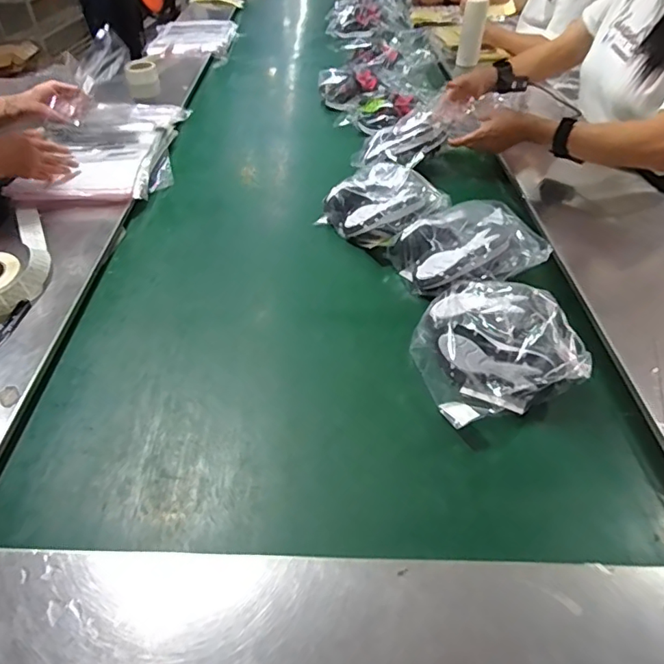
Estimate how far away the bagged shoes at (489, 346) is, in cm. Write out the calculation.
Edge pixels: (426, 386), (563, 311)
Actual size ≈ 20.7 cm
Size in pixels = √((563 - 426)² + (386 - 311)²) = 156 px
Focal length ≈ 490 px
Depth = focal length · actual size / size in pixels = 490 · 20.7 / 156 = 65.0 cm
